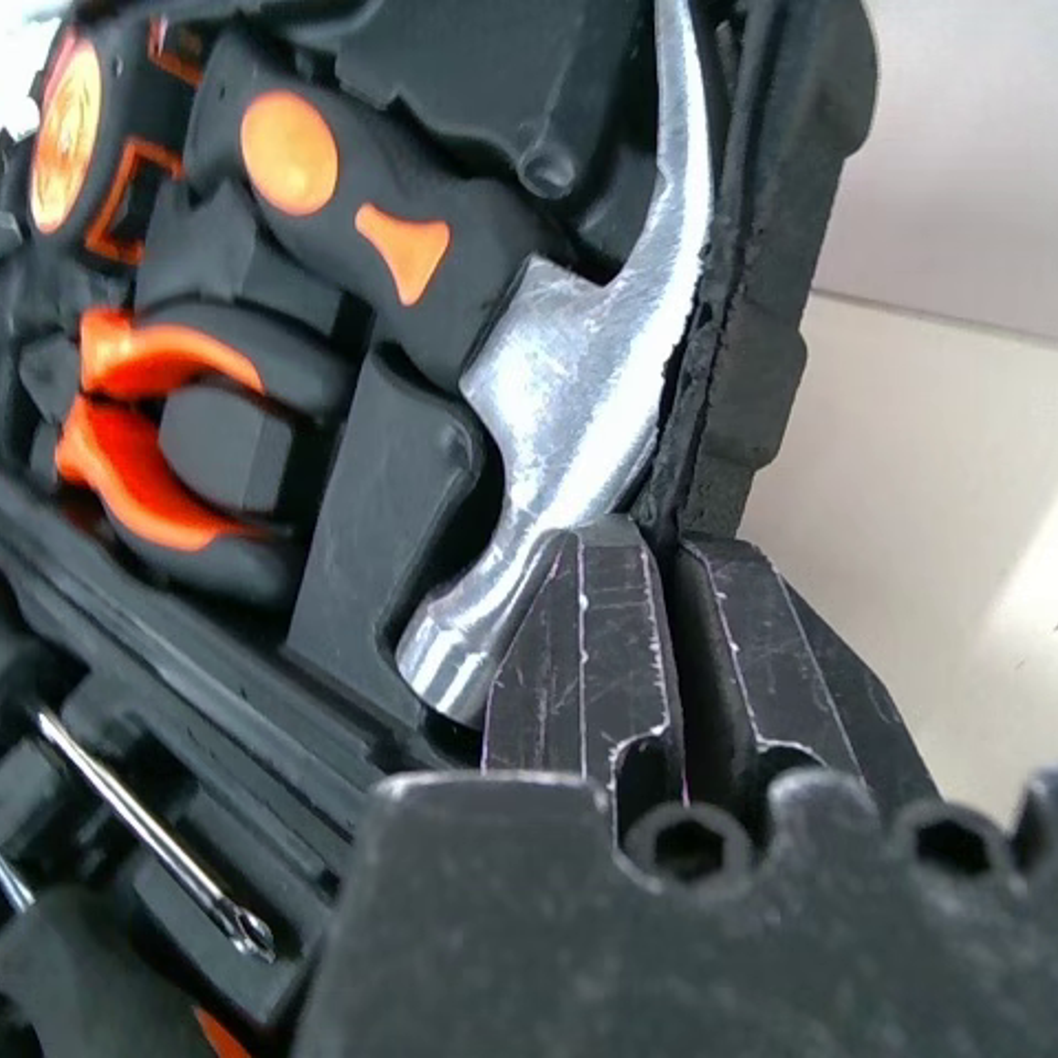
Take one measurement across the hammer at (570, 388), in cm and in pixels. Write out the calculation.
True span ~ 8.4 cm
Endpoints: (415, 691), (709, 119)
Span in the image = sqrt((709 - 415)**2 + (691 - 119)**2) = 643 px
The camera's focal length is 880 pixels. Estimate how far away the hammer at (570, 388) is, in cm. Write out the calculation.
Depth = focal length * true span / span in the image = 880 * 8.4 / 643 = 11.5 cm
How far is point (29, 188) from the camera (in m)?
0.224
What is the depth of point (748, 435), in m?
0.100
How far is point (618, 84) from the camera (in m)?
0.122
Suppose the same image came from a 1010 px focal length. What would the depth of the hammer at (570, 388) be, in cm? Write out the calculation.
Depth = focal length * true span / span in the image = 1010 * 8.4 / 643 = 13.2 cm
